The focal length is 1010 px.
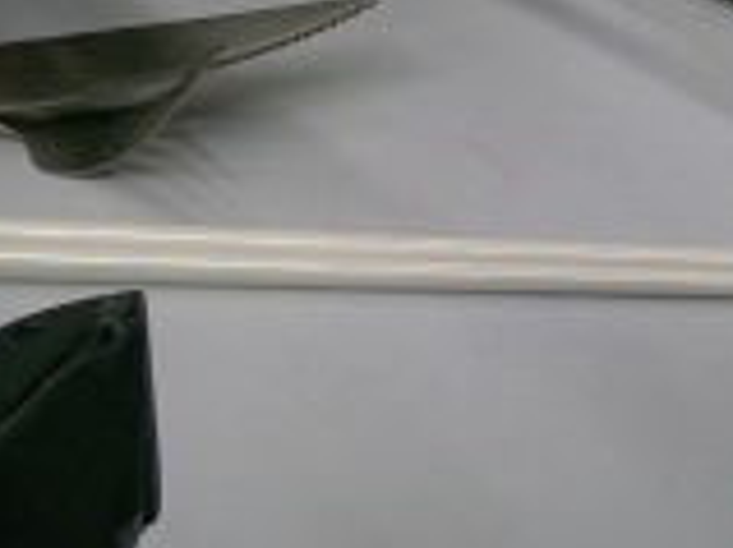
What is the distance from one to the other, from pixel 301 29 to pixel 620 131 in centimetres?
7.6

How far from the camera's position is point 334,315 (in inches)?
7.98

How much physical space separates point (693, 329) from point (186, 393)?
96 mm

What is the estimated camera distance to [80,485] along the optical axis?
83 millimetres

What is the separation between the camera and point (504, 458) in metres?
0.17

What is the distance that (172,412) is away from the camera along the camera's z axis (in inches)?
7.72

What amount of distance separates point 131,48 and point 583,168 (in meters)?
0.11

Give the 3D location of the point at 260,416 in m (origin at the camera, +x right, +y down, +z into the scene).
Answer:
(-0.019, 0.026, 0.191)

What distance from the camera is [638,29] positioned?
23.9cm

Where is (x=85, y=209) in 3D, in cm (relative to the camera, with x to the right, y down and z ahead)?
(-6.3, -1.5, 24.1)

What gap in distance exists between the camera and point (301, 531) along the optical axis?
0.568ft

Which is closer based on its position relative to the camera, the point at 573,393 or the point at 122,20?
the point at 573,393

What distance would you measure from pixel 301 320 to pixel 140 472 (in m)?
0.11

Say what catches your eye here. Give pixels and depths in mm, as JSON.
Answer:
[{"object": "chopsticks", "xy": [352, 255], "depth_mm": 211}]

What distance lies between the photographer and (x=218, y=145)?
24.5cm

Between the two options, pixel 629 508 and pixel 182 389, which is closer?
pixel 629 508

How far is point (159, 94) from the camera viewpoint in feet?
0.79

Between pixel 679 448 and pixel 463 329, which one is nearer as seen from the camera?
pixel 679 448
